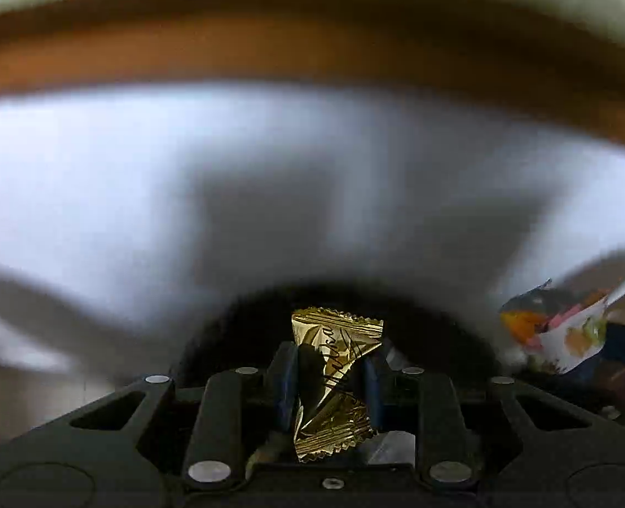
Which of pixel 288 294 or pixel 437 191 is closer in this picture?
pixel 437 191

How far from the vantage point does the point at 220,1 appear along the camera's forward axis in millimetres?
130

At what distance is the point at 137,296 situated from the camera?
39.5cm

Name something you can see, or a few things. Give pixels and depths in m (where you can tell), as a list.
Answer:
- crumpled gold candy wrapper (335,342): 0.136 m
- macaron packet (564,339)

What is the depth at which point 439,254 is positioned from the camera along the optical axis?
35.3 centimetres

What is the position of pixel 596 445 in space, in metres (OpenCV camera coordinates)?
(0.050, 0.034, 0.054)

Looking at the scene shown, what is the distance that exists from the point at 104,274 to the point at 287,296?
17.9 cm

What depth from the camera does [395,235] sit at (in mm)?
327

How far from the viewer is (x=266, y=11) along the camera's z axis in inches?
5.47

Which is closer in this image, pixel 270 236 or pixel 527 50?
pixel 527 50

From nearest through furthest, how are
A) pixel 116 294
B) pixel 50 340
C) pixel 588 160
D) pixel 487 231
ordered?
pixel 588 160 < pixel 487 231 < pixel 116 294 < pixel 50 340

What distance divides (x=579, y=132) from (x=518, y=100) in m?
0.09

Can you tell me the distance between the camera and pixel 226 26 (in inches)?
5.77

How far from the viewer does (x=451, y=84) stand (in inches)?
6.98

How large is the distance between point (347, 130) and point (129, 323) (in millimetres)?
355

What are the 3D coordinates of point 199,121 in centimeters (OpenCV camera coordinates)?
(-6.5, -7.5, 22.0)

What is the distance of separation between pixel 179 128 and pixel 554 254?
0.36 meters

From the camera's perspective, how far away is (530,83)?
170mm
